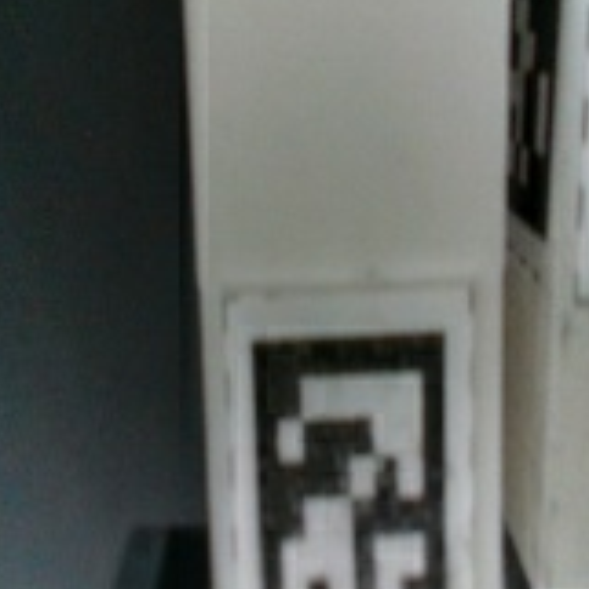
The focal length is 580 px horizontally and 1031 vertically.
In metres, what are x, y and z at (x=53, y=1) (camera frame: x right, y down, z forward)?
(-0.035, -0.024, 0.087)

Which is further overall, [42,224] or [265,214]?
[42,224]

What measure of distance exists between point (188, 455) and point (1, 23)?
46mm

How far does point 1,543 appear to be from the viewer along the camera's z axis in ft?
0.322

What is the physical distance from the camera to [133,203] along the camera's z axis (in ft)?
0.294

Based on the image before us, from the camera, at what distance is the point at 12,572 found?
9.9 centimetres

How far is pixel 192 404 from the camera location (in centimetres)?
9.3

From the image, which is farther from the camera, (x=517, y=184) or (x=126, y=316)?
(x=126, y=316)

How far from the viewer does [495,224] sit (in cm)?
5.3

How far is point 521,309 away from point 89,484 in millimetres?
68

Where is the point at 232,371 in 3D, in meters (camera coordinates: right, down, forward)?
(-0.006, 0.004, 0.057)

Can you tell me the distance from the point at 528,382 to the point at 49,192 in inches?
2.76

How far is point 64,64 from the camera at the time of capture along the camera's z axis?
8.8 centimetres

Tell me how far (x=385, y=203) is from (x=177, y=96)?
1.73 inches

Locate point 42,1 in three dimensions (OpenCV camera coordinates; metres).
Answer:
(-0.037, -0.024, 0.087)

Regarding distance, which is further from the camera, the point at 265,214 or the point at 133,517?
the point at 133,517

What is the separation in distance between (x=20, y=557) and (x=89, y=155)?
0.039 metres

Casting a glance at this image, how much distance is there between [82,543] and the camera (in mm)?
97

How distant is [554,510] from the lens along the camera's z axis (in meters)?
0.059

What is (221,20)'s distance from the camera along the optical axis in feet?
0.172
